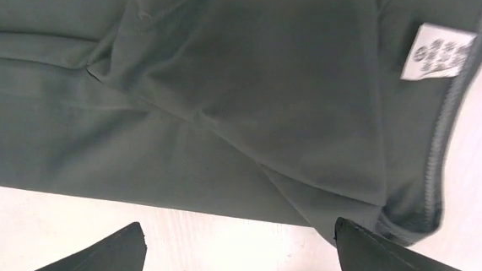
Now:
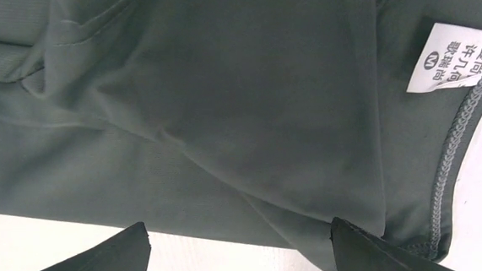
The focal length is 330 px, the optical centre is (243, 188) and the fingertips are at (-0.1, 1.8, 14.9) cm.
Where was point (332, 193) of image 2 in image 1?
[341, 168]
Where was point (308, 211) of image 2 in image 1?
[321, 184]
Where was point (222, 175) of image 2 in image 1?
[248, 151]
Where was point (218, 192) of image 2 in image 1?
[241, 170]
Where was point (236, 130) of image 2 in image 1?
[262, 113]
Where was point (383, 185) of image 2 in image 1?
[384, 164]
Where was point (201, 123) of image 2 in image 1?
[233, 107]
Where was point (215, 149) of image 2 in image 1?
[243, 128]
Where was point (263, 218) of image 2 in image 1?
[281, 192]
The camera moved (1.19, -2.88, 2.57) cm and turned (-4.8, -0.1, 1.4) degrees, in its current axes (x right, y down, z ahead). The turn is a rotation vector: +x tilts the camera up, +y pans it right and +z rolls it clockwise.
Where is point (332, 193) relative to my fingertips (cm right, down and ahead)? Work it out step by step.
Same point in image 1: (341, 168)
Lens distortion: small
Corrected for the turn = (341, 168) rotated by (4.8, 0.1, -1.4) degrees = (342, 138)
Parallax in y = 138 - 193 = -55 px
Pixels from centre = 138 - 188 = -50 px
Depth = (focal length × move down - pixels from centre × move ahead) / parallax = (330 × (-2.88) - (-50) × 2.57) / (-55) = (-950.4 - (-128.5)) / (-55) = -821.9 / (-55) = 14.9 cm
Right of the camera = (x - centre x) × depth / focal length = (332 - 243) × 14.9 / 330 = 4.0 cm
Down from the camera = (y - centre y) × depth / focal length = (193 - 188) × 14.9 / 330 = 0.2 cm
Offset = (right, down, depth) - fingertips = (4.0, 0.2, 14.9) - (-0.1, 1.8, 14.9) = (4.1, -1.6, 0.0) cm
Between the fingers? maybe
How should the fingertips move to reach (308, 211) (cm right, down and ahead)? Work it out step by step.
Same point in image 1: (321, 184)
Lens distortion: small
Corrected for the turn = (321, 184) rotated by (4.8, 0.1, -1.4) degrees = (322, 154)
Parallax in y = 154 - 211 = -57 px
Pixels from centre = 154 - 188 = -34 px
Depth = (focal length × move down - pixels from centre × move ahead) / parallax = (330 × (-2.88) - (-34) × 2.57) / (-57) = (-950.4 - (-87.38)) / (-57) = -863.02 / (-57) = 15.1 cm
Right of the camera = (x - centre x) × depth / focal length = (308 - 243) × 15.1 / 330 = 3.0 cm
Down from the camera = (y - centre y) × depth / focal length = (211 - 188) × 15.1 / 330 = 1.1 cm
Offset = (right, down, depth) - fingertips = (3.0, 1.1, 15.1) - (-0.1, 1.8, 14.9) = (3.1, -0.7, 0.2) cm
Between the fingers? maybe
